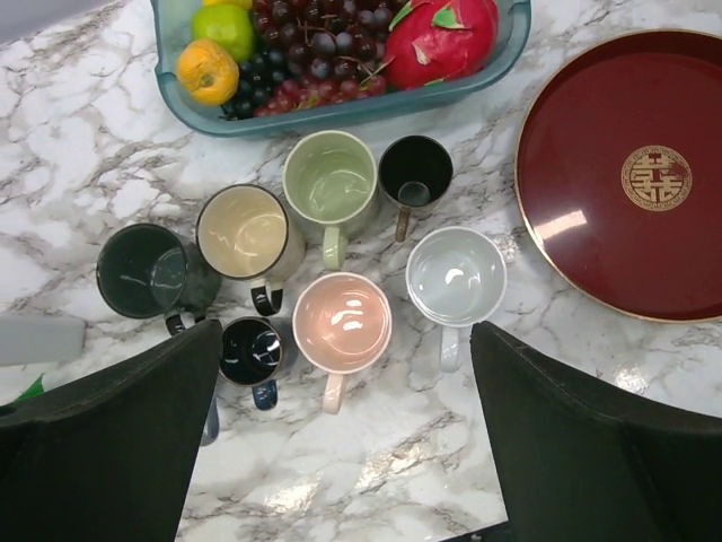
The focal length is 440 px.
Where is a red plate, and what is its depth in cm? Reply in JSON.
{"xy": [621, 153], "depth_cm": 46.3}
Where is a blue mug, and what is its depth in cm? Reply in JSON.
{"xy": [260, 347], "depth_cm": 42.3}
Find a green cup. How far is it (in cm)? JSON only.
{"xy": [329, 169], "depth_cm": 47.1}
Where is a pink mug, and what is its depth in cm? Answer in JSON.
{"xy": [342, 313], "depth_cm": 43.7}
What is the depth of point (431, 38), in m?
0.404
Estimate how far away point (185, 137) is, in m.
0.512
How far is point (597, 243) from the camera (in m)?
0.454
